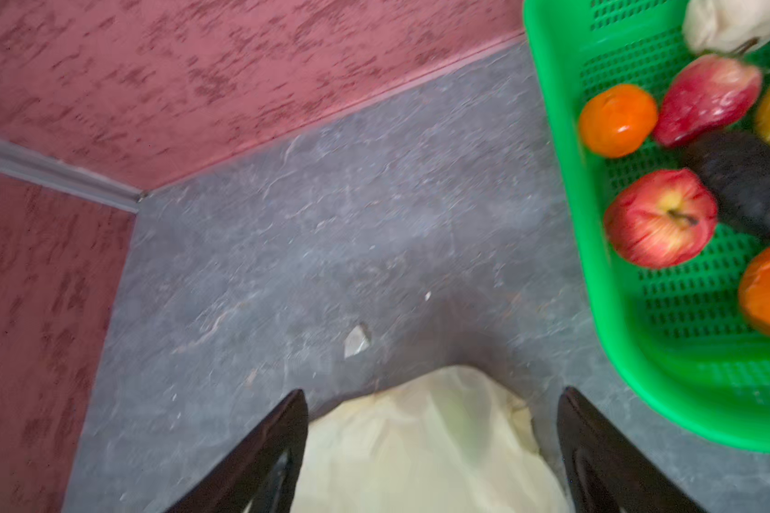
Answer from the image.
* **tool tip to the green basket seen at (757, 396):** 21 cm
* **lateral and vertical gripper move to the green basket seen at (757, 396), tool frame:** right: 19 cm, down: 7 cm
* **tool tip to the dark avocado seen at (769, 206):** 27 cm
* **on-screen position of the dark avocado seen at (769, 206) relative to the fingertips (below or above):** above
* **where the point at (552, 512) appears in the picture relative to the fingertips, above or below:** below
